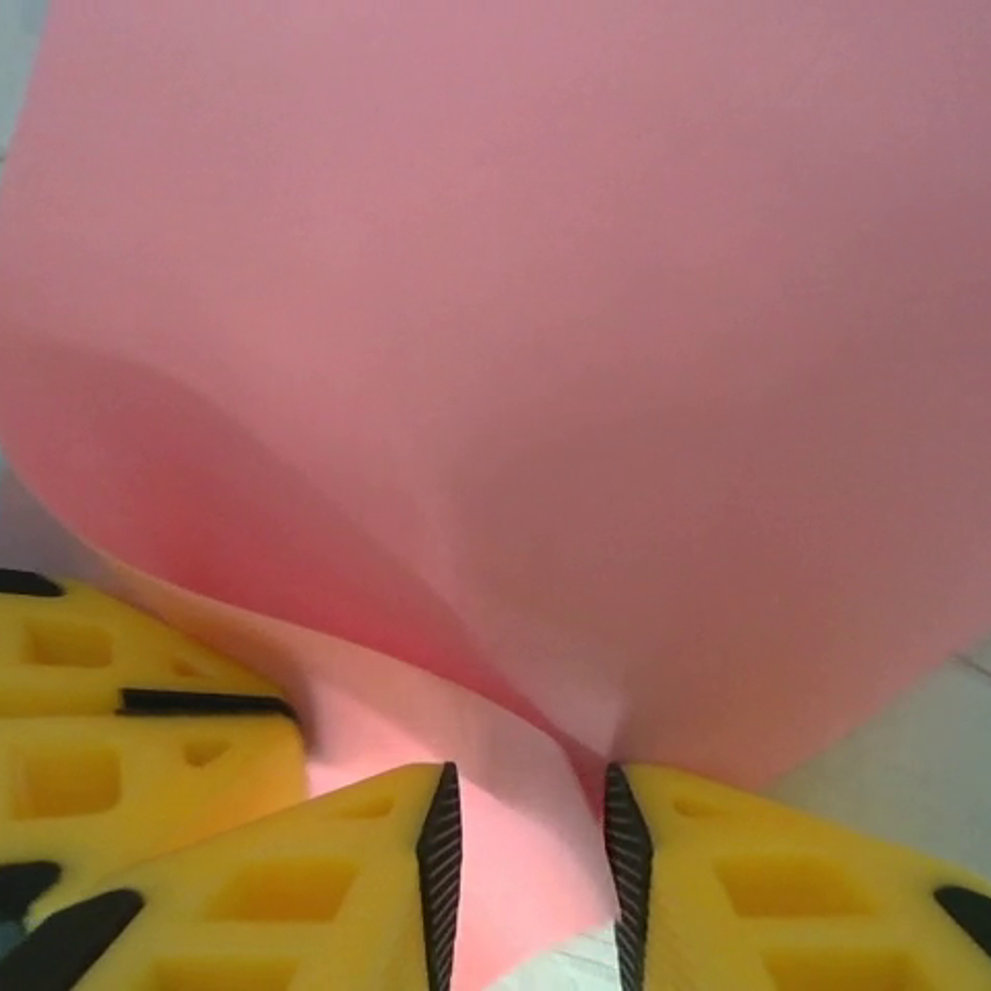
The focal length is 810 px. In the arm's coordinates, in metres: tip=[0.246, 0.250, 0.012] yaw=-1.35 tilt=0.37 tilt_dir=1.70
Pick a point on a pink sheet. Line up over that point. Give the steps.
Pink sheet: at (651, 370)
Spot straight below the gripper: (543, 785)
Error right in the picture ≈ 0.010 m
Error up in the picture ≈ 0.051 m
Picture right, in the arm's axes = (cos(yaw), sin(yaw)) = (cos(-1.35), sin(-1.35)) = (0.219, -0.976)
Picture up, in the arm's axes = (-sin(yaw), cos(yaw)) = (0.976, 0.219)
Move = error right × picture right + error up × picture up = 0.010 × (0.219, -0.976) + 0.051 × (0.976, 0.219) = (0.052, 0.001) m
Goal = tip + move = (0.246, 0.250) + (0.052, 0.001) = (0.298, 0.251) m
Length of the move = √(0.052² + 0.001²) = 0.052 m
Lined up before the move (within 0.02 m)? 0.052 ≥ 0.02, so no
